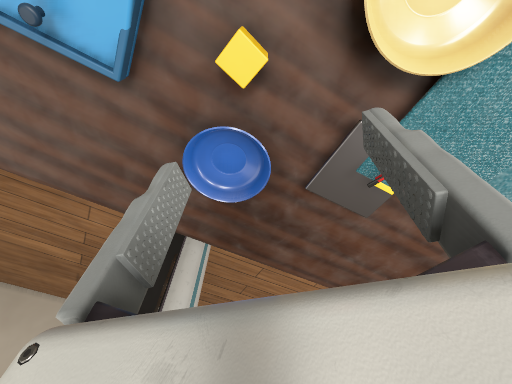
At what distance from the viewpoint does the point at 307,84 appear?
1.085 ft

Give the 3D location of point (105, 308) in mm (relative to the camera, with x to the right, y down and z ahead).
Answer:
(-47, 36, 78)

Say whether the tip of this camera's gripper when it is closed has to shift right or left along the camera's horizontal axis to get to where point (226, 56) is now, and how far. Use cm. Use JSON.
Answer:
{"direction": "left", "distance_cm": 3.9}

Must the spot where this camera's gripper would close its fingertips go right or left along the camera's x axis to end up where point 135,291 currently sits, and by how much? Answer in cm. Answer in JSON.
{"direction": "left", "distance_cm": 5.4}

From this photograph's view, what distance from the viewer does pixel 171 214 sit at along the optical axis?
0.431 feet

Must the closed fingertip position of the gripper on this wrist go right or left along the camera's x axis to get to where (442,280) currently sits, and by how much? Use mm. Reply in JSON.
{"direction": "right", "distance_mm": 25}

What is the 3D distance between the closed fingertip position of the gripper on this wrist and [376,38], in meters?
0.209

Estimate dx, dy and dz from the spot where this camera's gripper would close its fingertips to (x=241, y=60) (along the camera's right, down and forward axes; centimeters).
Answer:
(-2.2, -12.4, 13.3)

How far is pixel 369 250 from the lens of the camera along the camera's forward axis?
0.523 metres

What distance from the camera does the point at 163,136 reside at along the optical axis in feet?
1.253

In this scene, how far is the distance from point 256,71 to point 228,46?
0.127ft

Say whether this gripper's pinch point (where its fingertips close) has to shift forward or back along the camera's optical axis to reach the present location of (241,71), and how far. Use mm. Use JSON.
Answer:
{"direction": "forward", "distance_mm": 139}

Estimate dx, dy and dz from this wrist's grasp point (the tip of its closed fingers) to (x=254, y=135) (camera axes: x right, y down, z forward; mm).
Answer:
(-9, -63, 232)

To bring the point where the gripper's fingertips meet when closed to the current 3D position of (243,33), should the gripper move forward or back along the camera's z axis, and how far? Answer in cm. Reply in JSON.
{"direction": "forward", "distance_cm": 11.8}

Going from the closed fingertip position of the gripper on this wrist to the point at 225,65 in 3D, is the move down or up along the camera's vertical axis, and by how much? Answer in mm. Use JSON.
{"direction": "up", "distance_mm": 120}

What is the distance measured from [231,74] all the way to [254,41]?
44mm

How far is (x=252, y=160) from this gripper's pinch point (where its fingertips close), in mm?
248

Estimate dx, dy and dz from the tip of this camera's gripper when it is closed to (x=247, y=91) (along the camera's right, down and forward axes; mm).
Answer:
(-18, -114, 194)

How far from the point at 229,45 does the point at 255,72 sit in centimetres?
3.8

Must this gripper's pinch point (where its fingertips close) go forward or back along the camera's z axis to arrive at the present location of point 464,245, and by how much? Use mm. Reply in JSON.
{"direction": "back", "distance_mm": 75}
